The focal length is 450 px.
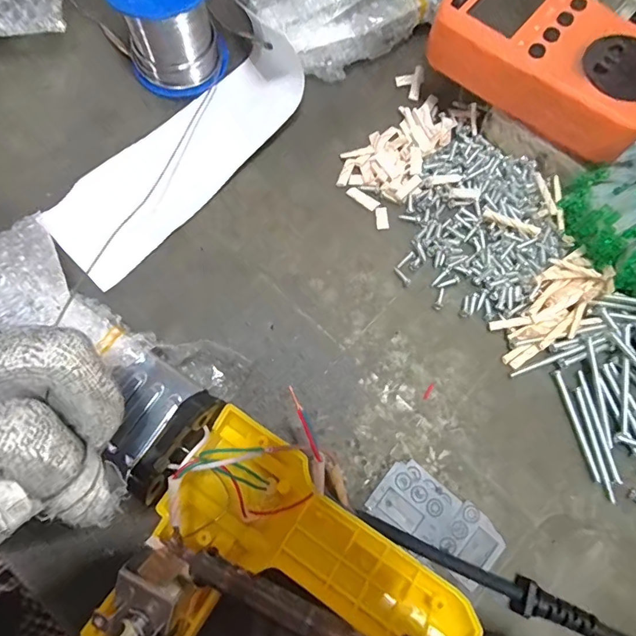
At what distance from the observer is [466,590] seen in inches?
8.96

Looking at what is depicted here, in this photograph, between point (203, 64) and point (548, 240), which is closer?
point (548, 240)

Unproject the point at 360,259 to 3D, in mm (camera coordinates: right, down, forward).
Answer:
(26, -36, 279)

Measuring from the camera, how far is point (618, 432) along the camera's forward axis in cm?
24.8

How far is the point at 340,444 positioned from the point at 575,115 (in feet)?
0.705

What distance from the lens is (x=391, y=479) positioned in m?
0.242

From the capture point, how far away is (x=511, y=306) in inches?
10.53

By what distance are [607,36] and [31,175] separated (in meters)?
0.341

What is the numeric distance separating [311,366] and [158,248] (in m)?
0.117

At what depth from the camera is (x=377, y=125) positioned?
0.304 meters

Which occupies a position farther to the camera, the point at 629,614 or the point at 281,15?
the point at 281,15

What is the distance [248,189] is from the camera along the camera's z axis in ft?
0.941

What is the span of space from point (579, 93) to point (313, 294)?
0.173m

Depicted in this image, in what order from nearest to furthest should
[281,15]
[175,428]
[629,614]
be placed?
[175,428], [629,614], [281,15]

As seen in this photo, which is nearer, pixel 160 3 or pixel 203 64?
pixel 160 3

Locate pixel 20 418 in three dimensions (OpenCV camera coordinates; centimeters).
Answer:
(-8.3, 2.8, 12.5)

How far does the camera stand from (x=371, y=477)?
0.243 meters

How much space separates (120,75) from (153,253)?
0.129 meters

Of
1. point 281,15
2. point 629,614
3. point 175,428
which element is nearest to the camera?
point 175,428

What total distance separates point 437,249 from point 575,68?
11.3cm

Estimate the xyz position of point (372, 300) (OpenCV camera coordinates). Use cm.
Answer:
(3.2, -1.0, 27.3)

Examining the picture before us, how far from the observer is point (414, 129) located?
0.952ft

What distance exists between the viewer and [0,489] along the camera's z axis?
144 millimetres
